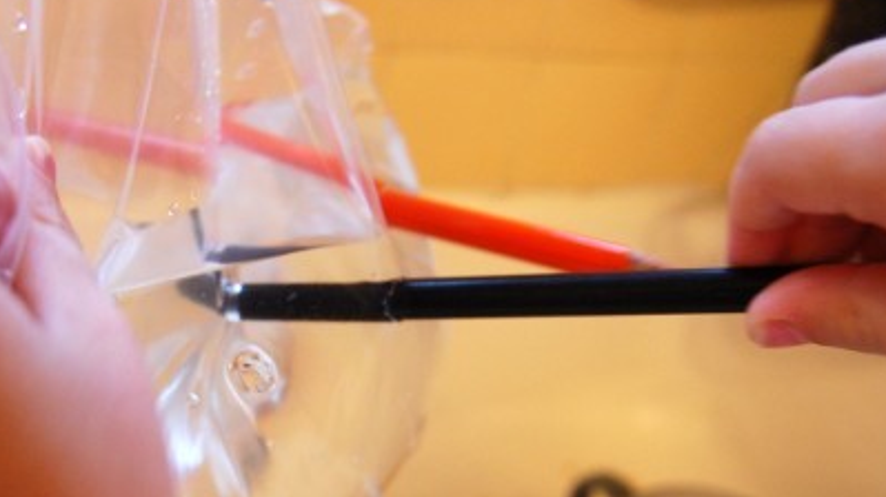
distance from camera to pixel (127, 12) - 12.9 in
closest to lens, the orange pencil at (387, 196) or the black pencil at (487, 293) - the black pencil
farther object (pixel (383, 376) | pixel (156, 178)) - pixel (383, 376)
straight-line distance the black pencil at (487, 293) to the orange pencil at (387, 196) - 2.9 in
